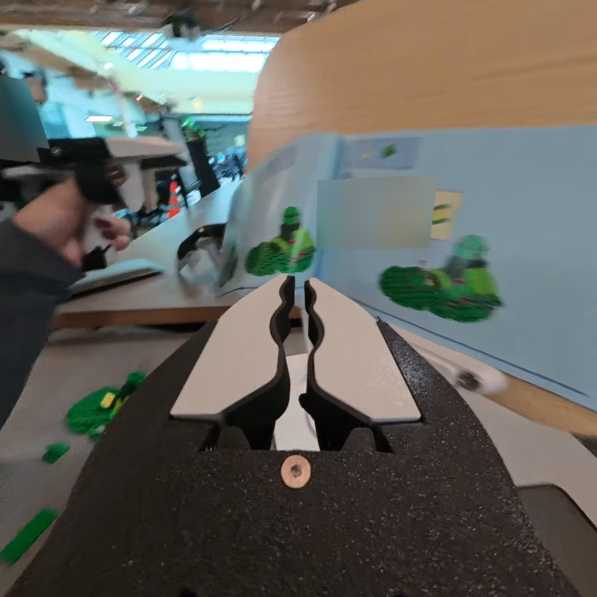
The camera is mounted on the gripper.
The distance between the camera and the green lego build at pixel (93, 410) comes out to thirty centimetres.
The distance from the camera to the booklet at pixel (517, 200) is thirteen centimetres.
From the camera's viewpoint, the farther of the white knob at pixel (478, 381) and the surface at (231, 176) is the surface at (231, 176).
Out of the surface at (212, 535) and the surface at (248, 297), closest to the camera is the surface at (212, 535).
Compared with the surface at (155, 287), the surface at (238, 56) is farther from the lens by four hundred forty-four centimetres.
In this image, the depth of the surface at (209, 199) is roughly one hundred forty-seven centimetres.
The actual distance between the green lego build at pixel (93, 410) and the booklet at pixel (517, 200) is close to forty-four centimetres.
